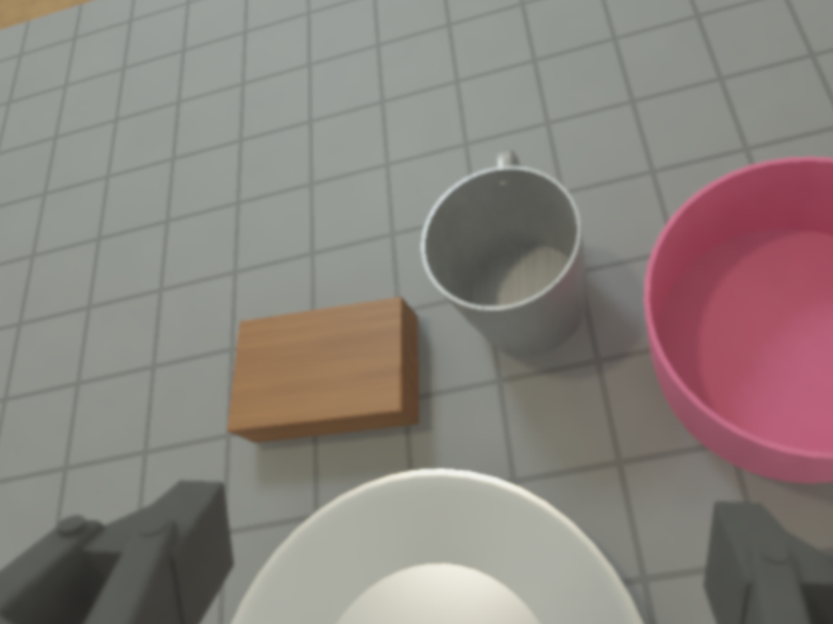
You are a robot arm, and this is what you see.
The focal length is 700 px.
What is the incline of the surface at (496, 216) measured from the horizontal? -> ~86 degrees.
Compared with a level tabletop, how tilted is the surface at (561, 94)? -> ~0 degrees.
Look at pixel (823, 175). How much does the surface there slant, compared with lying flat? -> ~90 degrees.
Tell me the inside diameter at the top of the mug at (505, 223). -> ~7.4 cm.
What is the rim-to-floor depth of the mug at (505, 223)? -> ~7.1 cm.
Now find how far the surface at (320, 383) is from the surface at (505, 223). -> ~13.2 cm.
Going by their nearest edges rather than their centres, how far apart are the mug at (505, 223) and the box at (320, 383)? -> ~3.1 cm.
